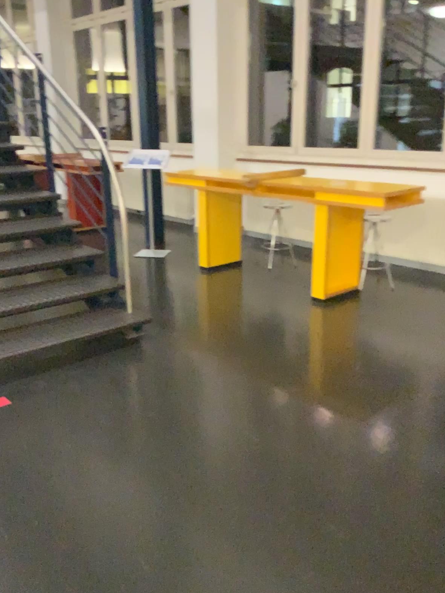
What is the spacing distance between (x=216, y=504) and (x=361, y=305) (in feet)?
8.39

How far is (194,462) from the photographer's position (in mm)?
2533

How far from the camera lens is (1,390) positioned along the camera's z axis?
3.19m

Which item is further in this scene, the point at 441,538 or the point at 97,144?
the point at 97,144

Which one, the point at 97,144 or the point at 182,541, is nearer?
the point at 182,541

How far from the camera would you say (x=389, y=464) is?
2.49m

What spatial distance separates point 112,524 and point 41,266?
2.31 m

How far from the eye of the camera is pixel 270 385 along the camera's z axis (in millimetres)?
3228

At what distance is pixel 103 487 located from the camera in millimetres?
2365

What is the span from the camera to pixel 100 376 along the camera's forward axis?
3.38m

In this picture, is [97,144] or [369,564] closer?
[369,564]

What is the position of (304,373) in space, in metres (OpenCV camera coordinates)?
(0.46, 0.43, 3.36)

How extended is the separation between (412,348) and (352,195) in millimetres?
1225

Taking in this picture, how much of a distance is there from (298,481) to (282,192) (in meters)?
2.79

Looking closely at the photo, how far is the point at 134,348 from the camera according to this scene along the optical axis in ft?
12.4

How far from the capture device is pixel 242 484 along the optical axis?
2.37 metres

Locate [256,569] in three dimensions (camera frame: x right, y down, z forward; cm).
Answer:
(11, 88, 193)

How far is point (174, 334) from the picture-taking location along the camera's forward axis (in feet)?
13.0

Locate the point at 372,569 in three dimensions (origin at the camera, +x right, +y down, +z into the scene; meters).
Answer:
(0.48, 0.88, 1.93)

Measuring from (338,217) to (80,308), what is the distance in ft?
6.76

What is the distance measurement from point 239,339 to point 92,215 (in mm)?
1490
